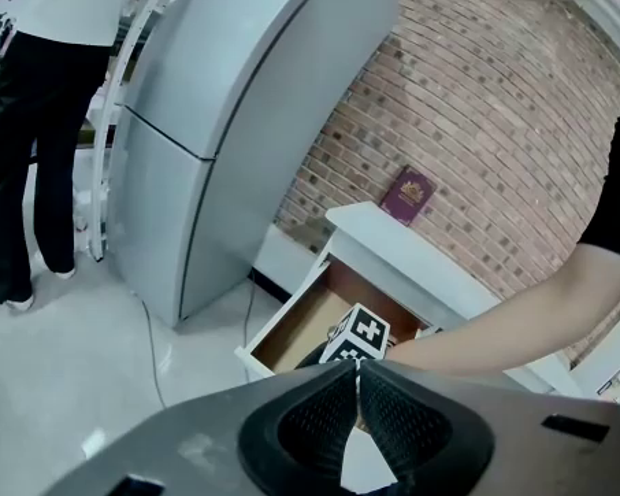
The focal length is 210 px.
Prompt: Point to the maroon booklet. Not visible? Then just say "not visible".
Response: (404, 196)

